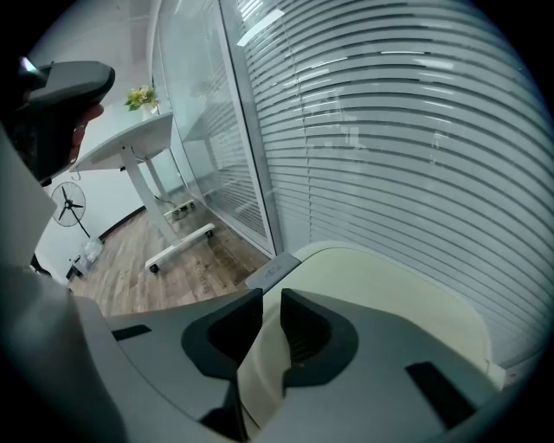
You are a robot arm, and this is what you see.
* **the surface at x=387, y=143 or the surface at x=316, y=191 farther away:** surface at x=316, y=191
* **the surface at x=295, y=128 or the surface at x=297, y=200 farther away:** surface at x=297, y=200
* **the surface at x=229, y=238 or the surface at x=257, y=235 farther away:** surface at x=229, y=238
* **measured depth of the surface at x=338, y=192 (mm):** 254
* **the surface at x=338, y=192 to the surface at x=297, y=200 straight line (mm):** 125
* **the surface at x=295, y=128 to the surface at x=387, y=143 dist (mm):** 176
